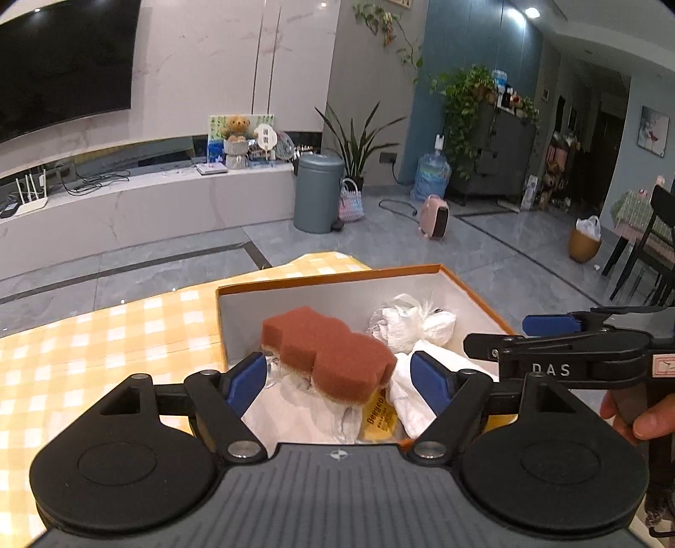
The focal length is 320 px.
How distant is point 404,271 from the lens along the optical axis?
15.62 inches

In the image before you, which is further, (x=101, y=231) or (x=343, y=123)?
(x=343, y=123)

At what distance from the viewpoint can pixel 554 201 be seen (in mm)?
3711

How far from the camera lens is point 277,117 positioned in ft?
5.602

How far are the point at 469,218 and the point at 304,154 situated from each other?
1.387 m

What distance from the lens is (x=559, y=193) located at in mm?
3807

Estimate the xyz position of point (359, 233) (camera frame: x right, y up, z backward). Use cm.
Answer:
(12.2, 23.2, -178.4)

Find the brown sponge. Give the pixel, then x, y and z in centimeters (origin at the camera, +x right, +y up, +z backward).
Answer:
[328, 351], at (-0.8, -6.5, -26.2)

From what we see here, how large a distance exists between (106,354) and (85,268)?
1.238m

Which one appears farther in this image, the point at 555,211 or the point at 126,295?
the point at 555,211

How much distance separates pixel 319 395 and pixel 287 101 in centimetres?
183.6

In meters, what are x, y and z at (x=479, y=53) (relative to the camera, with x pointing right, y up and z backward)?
(1.283, 2.007, -2.123)

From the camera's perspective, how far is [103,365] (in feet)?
1.047

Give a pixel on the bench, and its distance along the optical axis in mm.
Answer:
(103,338), 356 mm

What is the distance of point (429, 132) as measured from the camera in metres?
2.339

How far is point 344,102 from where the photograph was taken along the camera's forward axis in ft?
6.126

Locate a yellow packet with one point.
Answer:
(379, 416)

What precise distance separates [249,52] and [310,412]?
71.66 inches

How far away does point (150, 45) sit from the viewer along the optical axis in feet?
3.520

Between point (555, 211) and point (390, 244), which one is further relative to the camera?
point (555, 211)
